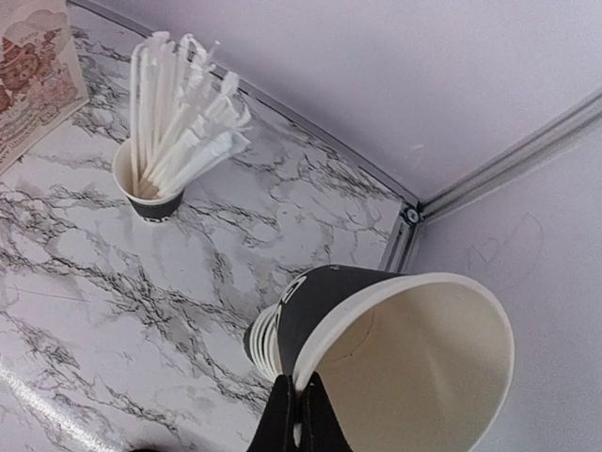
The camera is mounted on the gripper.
If you measured from the camera, would pixel 546,304 or pixel 270,265 be closer? Tell me briefly.
=> Pixel 546,304 is in front.
